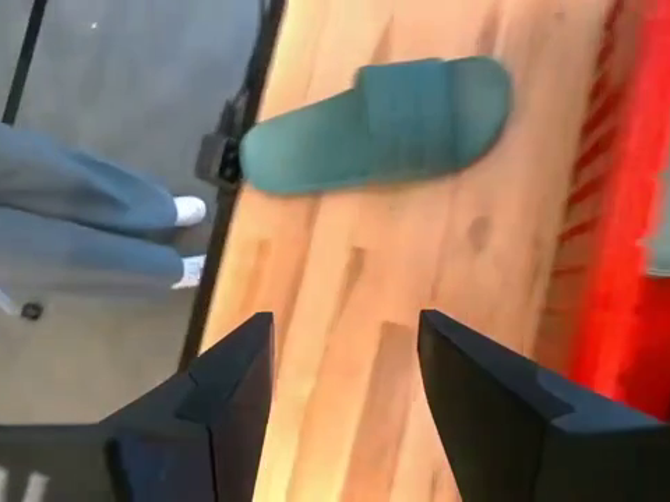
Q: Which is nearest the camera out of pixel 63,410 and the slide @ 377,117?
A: The slide @ 377,117
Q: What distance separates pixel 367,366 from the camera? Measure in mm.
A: 436 mm
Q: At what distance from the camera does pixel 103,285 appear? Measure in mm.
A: 1126 mm
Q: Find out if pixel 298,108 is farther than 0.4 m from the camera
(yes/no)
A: Yes
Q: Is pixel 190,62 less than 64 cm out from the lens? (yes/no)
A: No
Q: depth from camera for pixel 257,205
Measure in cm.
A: 47.9 cm
